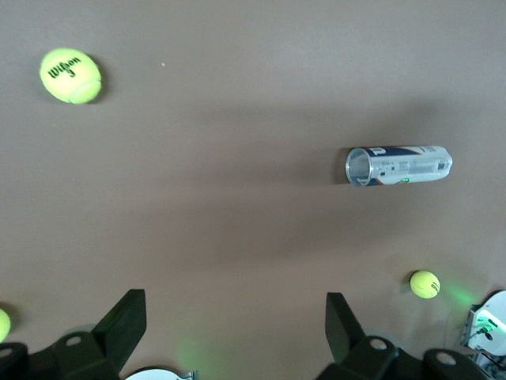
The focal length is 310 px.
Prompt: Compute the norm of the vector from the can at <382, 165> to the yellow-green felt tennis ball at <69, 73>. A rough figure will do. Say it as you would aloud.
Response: Fifty-one centimetres

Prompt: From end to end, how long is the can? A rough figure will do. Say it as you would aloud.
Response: Twenty-two centimetres

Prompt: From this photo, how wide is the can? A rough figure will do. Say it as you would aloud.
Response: Seven centimetres

